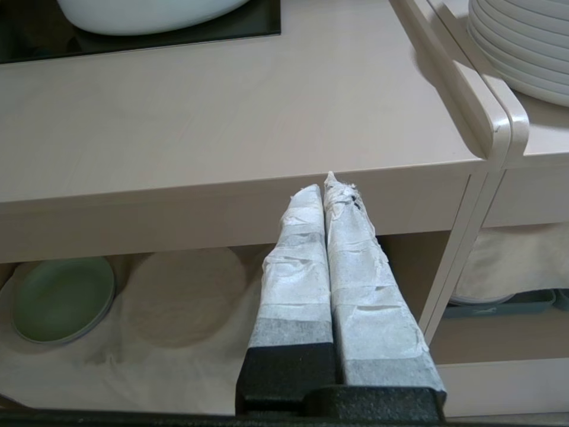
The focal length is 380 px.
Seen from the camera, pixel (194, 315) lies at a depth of 0.678 m.
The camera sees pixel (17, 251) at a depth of 0.362 m.
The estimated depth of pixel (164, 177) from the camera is 0.302 m.
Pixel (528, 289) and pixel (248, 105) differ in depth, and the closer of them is pixel (248, 105).
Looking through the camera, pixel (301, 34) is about 0.443 m away.
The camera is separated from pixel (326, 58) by 0.399 m.
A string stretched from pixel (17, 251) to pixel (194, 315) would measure 0.360 m.
